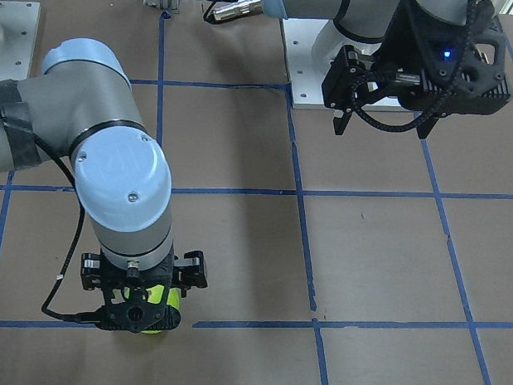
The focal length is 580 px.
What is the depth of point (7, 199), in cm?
94.8
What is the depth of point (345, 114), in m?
0.587
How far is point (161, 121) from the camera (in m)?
1.038
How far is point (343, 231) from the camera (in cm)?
94.6
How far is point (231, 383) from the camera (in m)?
0.812
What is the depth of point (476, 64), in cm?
45.0
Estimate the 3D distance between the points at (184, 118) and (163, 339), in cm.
42.3
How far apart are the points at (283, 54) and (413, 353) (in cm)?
62.2
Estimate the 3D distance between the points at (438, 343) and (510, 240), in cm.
24.0
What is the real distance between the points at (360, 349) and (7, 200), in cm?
60.5
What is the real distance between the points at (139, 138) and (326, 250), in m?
0.534
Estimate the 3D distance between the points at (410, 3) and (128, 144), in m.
0.256
